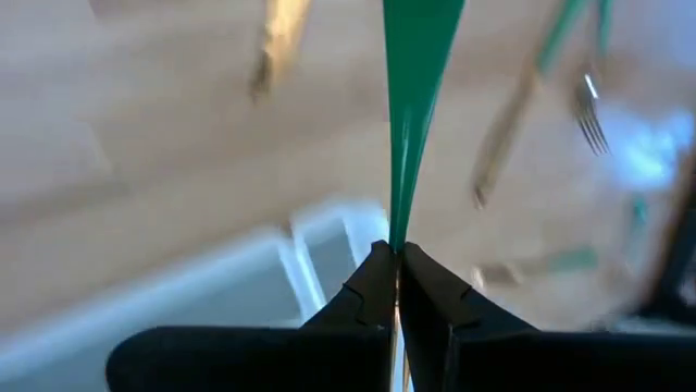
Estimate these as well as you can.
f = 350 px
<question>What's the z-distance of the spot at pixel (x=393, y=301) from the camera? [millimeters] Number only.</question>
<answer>73</answer>
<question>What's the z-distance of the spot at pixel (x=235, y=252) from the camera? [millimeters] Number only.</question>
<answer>255</answer>
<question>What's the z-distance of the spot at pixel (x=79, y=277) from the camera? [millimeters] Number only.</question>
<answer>221</answer>
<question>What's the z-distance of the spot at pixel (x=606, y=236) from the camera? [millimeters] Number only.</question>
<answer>478</answer>
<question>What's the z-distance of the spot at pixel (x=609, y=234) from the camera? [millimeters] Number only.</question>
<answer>478</answer>
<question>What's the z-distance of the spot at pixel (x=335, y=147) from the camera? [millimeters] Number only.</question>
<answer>258</answer>
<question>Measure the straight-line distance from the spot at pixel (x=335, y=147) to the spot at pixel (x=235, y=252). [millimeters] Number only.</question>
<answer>105</answer>
